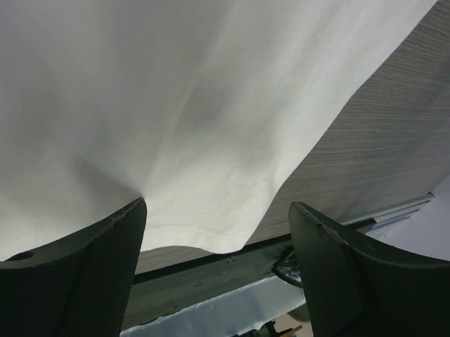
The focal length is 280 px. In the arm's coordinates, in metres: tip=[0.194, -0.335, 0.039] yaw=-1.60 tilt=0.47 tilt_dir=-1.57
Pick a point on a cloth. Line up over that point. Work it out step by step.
Cloth: at (188, 105)
Going straight down, the gripper lands at: (199, 171)
Gap right in the picture ≈ -0.003 m
Gap up in the picture ≈ 0.049 m
Picture right, in the arm's axes = (cos(yaw), sin(yaw)) = (cos(-1.60), sin(-1.60)) = (-0.029, -1.000)
Picture up, in the arm's axes = (-sin(yaw), cos(yaw)) = (1.000, -0.029)
Move = gap right × picture right + gap up × picture up = -0.003 × (-0.029, -1.000) + 0.049 × (1.000, -0.029) = (0.049, 0.002) m
New position = tip + move = (0.194, -0.335) + (0.049, 0.002) = (0.243, -0.333) m
Length of the move = √(0.049² + 0.002²) = 0.049 m
Lined up before moving (within 0.02 m)? 0.049 ≥ 0.02, so no
